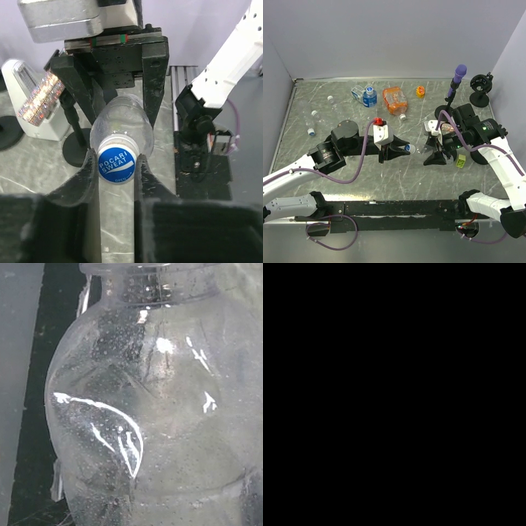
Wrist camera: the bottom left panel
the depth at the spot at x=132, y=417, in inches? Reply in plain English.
The camera sees the spot at x=132, y=417 at a depth of 3.0 in.
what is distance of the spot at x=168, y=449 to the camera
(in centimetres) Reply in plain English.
The range from the camera to the spot at x=168, y=449 is 7.3 cm.
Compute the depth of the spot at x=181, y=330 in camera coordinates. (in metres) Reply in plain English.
From the viewpoint of this photo, the spot at x=181, y=330 is 0.076 m away.
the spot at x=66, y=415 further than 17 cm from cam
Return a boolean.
false
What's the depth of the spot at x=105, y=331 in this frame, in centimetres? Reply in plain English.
The range from the camera to the spot at x=105, y=331 is 8.1 cm.
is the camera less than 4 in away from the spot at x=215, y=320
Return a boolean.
true
